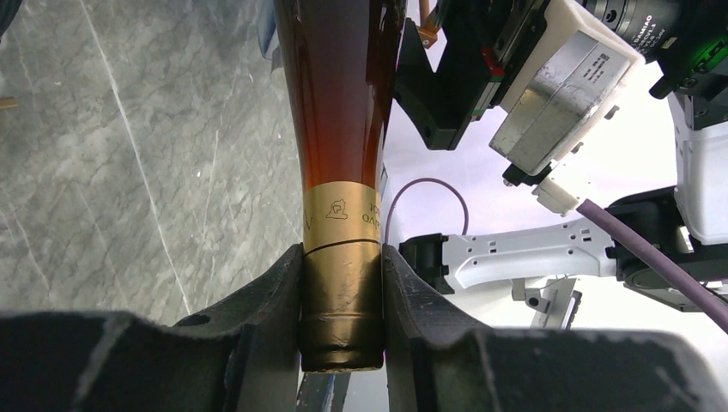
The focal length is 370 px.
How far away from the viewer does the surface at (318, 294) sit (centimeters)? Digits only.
12.0
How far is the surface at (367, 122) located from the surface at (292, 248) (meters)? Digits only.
0.053
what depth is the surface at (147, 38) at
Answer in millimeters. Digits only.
253
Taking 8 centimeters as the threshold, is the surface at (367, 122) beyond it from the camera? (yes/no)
Yes.
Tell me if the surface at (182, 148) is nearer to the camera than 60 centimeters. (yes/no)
Yes.
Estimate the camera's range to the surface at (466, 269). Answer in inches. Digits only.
19.2
